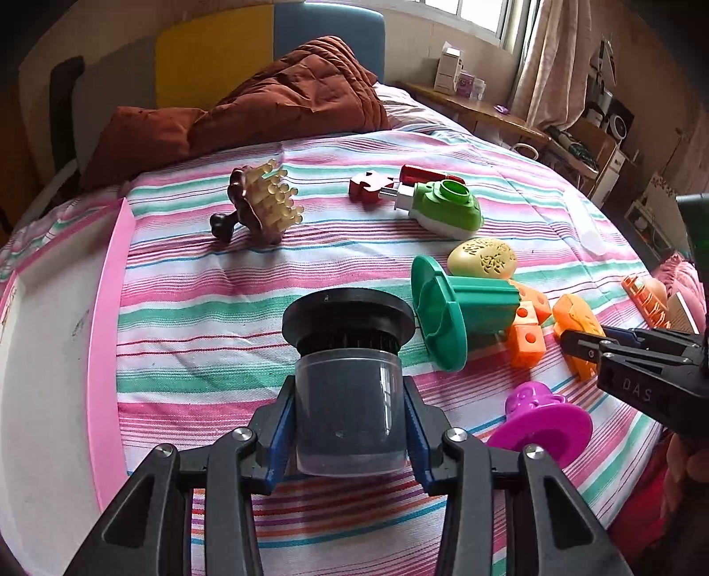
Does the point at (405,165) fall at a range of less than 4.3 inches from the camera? No.
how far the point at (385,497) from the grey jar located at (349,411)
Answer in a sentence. The actual distance between the point at (385,497) and the grey jar located at (349,411) is close to 2.1 inches.
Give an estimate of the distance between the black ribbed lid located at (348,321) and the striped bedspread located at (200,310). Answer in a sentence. The black ribbed lid located at (348,321) and the striped bedspread located at (200,310) are 4.1 inches apart.
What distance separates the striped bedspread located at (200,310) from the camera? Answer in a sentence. Relative to the camera, the striped bedspread located at (200,310) sits at a depth of 5.9 inches.
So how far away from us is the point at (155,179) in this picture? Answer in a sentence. The z-distance from the camera to the point at (155,179) is 9.6 inches.
